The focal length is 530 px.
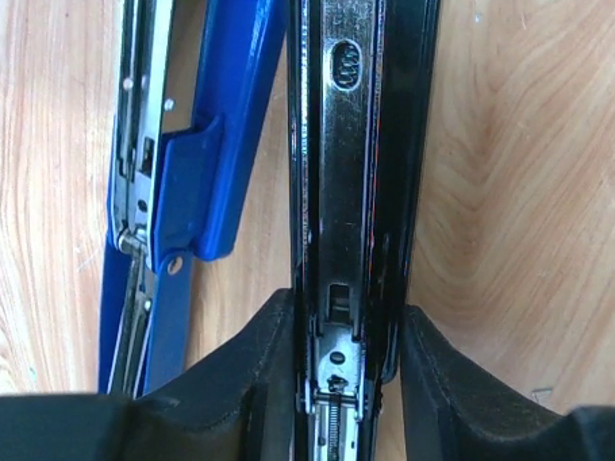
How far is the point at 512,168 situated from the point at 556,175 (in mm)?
10

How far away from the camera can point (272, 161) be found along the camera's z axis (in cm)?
16.2

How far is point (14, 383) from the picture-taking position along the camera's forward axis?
29.0 cm

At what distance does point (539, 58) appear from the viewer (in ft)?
0.380

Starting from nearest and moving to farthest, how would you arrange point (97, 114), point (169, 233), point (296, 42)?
point (296, 42)
point (169, 233)
point (97, 114)

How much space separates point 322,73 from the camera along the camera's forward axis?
11.4 centimetres

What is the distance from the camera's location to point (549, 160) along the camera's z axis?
12.1cm

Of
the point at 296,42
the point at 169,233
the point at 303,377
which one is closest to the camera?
the point at 296,42

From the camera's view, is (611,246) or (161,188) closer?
(611,246)

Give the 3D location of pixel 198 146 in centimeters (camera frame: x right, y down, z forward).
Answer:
(-3.0, -2.3, 15.1)

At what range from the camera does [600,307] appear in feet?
0.411

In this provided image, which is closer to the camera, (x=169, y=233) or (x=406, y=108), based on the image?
(x=406, y=108)

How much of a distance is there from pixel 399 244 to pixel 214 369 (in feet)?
0.182

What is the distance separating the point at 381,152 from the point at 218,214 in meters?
0.068

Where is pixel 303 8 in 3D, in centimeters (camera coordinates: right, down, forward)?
(-0.1, -4.6, 11.1)

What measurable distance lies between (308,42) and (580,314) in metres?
0.094

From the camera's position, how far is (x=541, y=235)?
128 millimetres

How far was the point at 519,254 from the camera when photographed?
132 mm

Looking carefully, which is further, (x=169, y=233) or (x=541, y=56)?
(x=169, y=233)

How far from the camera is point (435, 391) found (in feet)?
0.285

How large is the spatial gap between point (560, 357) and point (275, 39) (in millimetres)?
115

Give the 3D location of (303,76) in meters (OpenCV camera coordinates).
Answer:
(-0.001, -0.033, 0.115)

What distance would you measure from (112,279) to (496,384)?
0.429ft
